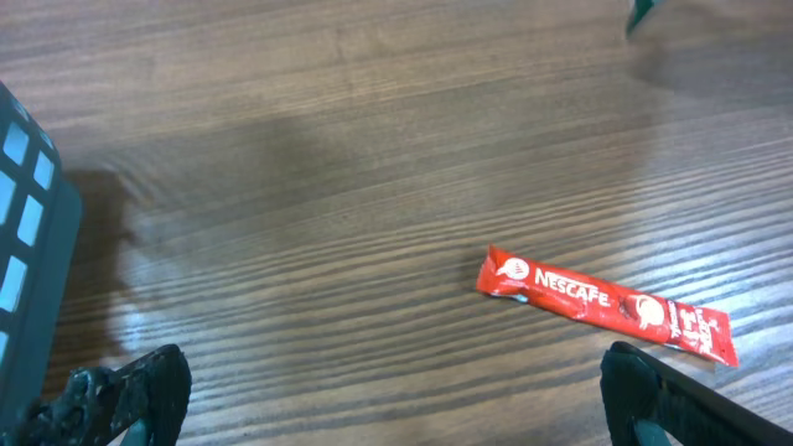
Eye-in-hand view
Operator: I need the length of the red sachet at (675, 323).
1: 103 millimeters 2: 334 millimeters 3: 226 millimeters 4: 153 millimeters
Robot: 4
